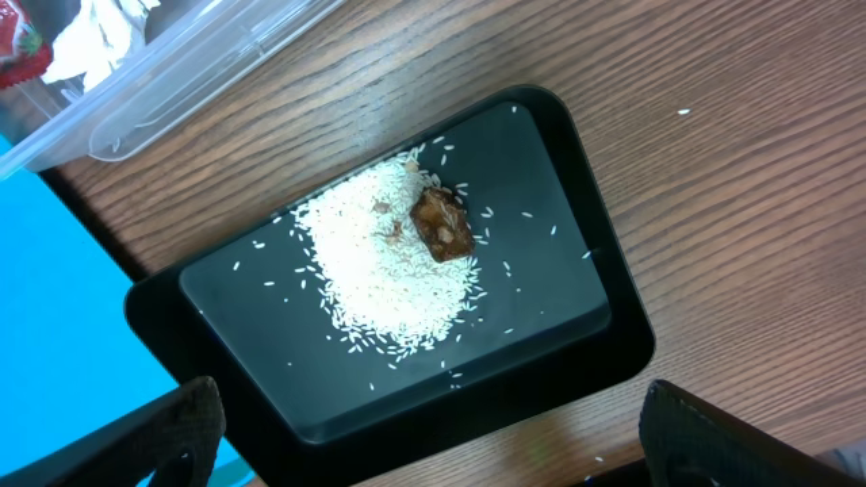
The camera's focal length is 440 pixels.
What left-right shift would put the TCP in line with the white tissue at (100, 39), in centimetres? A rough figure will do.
left 16 centimetres

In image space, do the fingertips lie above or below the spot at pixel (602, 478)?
above

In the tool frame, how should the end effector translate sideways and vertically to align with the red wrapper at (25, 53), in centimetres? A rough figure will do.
left 20 centimetres; up 7 centimetres

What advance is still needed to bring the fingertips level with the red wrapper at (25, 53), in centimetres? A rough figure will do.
16 centimetres

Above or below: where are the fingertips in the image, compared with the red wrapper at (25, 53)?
below

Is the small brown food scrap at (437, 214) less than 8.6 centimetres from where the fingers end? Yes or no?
no

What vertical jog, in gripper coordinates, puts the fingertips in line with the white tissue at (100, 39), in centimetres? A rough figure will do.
up 7 centimetres

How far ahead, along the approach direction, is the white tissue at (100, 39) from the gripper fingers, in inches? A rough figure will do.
6 inches

